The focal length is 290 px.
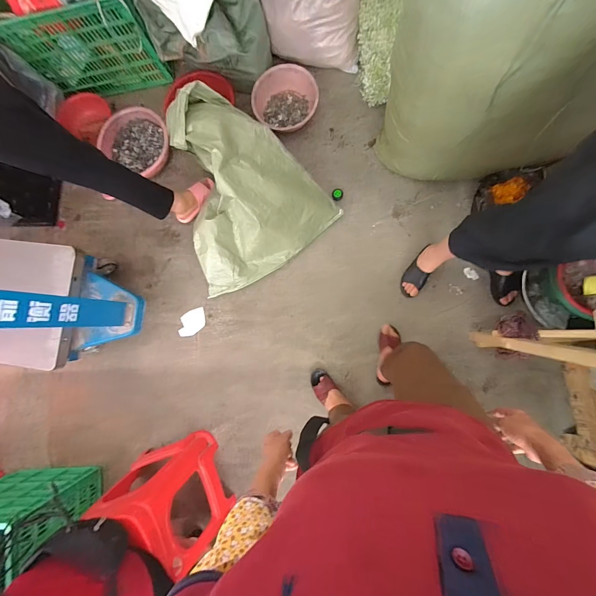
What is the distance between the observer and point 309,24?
1.161 meters

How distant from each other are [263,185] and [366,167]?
1.634 ft

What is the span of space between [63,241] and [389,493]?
1.763 meters

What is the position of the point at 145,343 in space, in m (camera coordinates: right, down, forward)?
(-0.709, 0.212, 1.359)

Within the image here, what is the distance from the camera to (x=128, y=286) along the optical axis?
1.374m

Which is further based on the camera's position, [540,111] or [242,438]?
[242,438]

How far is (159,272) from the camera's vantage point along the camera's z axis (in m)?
1.382

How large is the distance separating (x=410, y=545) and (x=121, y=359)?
1492 mm

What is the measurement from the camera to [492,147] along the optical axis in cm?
91.3

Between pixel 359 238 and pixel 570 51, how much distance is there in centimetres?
77.8

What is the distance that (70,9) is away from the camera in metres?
1.073

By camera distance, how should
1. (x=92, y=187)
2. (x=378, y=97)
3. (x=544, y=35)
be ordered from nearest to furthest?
(x=544, y=35) < (x=92, y=187) < (x=378, y=97)

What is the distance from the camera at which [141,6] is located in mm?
1095

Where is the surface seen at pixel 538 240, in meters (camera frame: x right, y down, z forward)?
(0.546, -0.131, 0.664)

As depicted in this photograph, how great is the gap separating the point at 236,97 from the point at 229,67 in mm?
117

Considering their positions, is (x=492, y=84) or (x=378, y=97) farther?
(x=378, y=97)

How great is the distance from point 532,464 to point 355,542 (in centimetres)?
53.0

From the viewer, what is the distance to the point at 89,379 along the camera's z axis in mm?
1408

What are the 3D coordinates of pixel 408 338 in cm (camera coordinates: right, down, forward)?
(47.9, 17.3, 126.3)

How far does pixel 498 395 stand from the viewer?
1146 millimetres

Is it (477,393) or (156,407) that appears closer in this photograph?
(477,393)

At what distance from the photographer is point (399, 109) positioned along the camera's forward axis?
0.936 meters

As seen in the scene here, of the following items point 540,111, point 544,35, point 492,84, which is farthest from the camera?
point 540,111
